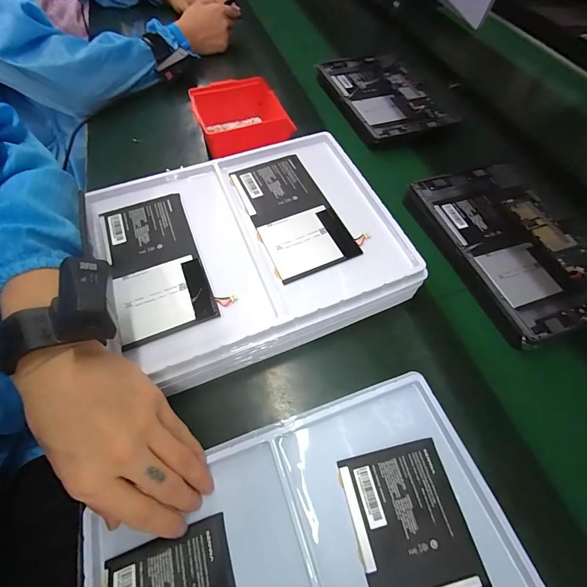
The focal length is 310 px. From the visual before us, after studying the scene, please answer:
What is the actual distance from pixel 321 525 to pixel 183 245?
0.29 metres

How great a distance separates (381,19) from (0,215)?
1.06m

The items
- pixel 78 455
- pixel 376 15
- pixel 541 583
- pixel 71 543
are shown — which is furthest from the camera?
pixel 376 15

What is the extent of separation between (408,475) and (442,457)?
3.6 centimetres

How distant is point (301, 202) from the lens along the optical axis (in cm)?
36.0

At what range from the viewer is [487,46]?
77.0cm

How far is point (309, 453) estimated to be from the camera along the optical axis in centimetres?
27.7

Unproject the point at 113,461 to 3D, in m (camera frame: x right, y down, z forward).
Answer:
(-0.118, 0.110, 0.200)

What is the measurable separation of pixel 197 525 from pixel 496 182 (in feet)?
1.80

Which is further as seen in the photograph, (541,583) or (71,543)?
(71,543)

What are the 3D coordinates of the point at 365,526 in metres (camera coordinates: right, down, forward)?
(0.059, 0.191, 0.251)

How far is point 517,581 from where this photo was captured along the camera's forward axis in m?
0.23

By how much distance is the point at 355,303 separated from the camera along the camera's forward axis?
1.001 feet

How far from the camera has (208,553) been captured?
0.24m

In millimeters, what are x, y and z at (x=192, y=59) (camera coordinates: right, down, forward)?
(-193, -447, 584)

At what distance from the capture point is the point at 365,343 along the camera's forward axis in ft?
1.09

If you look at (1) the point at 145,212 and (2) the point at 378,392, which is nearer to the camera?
(2) the point at 378,392

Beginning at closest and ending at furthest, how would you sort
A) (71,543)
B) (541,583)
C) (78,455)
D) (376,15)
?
(78,455), (541,583), (71,543), (376,15)

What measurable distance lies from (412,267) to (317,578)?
279 millimetres

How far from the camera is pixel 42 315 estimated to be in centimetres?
22.2

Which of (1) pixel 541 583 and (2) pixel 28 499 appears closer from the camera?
(1) pixel 541 583

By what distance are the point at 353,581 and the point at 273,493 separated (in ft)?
0.28

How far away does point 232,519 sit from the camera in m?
0.26
